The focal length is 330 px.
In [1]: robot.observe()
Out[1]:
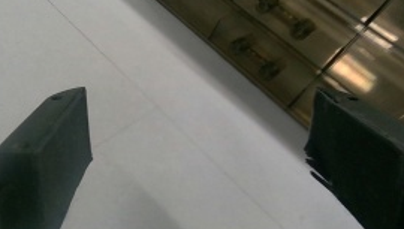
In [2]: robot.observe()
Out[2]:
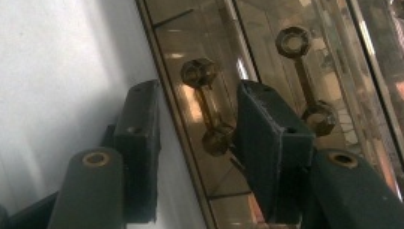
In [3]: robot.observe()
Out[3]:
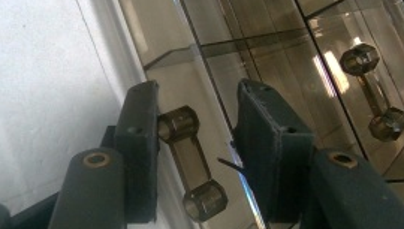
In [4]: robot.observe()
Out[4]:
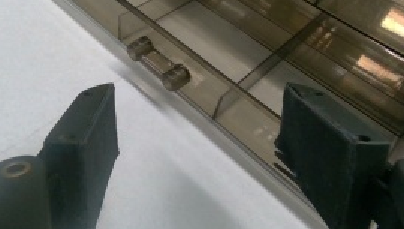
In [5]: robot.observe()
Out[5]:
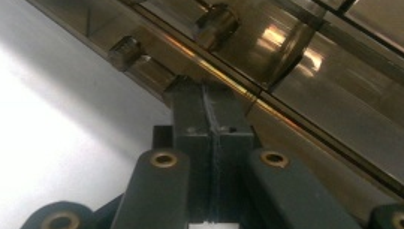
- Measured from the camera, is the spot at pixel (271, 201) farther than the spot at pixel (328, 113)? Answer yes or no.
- no
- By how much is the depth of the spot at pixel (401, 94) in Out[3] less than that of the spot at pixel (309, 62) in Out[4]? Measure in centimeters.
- 7.4 centimeters
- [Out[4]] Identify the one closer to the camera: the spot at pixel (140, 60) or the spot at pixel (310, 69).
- the spot at pixel (140, 60)
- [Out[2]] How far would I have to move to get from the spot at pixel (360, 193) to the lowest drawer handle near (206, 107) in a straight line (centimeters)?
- approximately 7.1 centimeters
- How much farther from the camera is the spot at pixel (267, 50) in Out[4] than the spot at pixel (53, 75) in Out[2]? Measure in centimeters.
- 12.2 centimeters
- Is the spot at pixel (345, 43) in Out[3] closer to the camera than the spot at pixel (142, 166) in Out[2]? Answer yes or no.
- no
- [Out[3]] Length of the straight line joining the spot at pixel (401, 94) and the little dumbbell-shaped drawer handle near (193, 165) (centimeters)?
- approximately 8.0 centimeters
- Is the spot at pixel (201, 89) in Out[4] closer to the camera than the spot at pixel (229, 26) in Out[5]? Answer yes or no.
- no
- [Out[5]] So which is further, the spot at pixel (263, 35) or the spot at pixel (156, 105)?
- the spot at pixel (156, 105)
